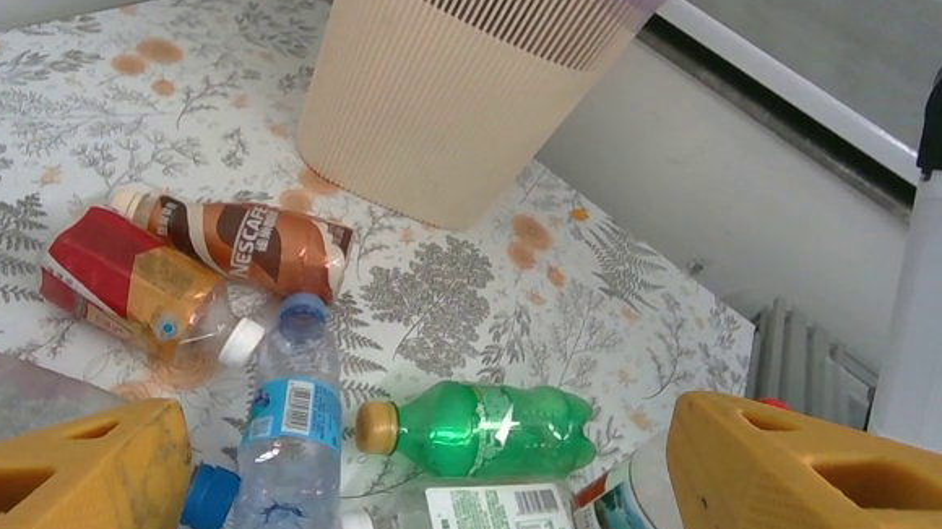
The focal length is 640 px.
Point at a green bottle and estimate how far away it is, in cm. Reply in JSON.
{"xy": [463, 429], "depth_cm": 38.3}
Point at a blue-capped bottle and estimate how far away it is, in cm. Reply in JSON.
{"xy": [286, 505], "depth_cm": 31.2}
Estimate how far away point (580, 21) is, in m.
0.436
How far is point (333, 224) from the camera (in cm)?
44.9
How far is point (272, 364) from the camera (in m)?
0.369
